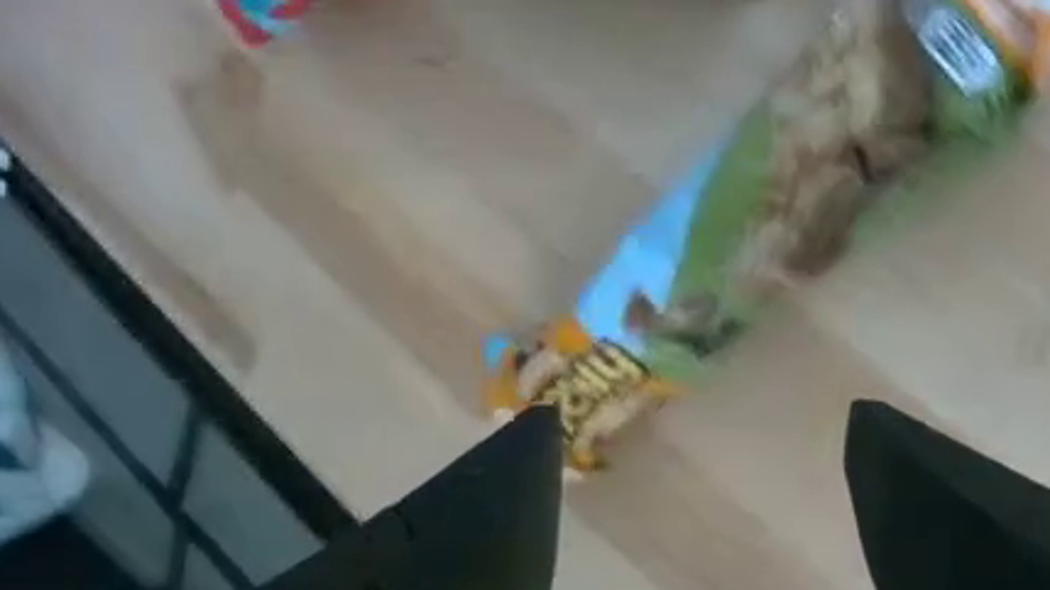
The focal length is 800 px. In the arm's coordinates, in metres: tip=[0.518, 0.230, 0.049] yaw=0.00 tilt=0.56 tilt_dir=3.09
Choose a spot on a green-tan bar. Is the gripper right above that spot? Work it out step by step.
Green-tan bar: pixel (799, 204)
Going straight down, the gripper lands at: (842, 341)
Offset right in the image ≈ -0.002 m
Offset up in the image ≈ 0.028 m
Image right, in the arm's axes = (cos(yaw), sin(yaw)) = (cos(0.00), sin(0.00)) = (1.000, 0.000)
Image up, in the arm's axes = (-sin(yaw), cos(yaw)) = (0.000, 1.000)
Move = offset right × image right + offset up × image up = -0.002 × (1.000, 0.000) + 0.028 × (0.000, 1.000) = (-0.002, 0.028) m
Goal = tip + move = (0.518, 0.230) + (-0.002, 0.028) = (0.516, 0.258) m
Distance to move = √((-0.002)² + 0.028²) = 0.028 m
Lined up (within 0.02 m)? 0.028 ≥ 0.02, so no
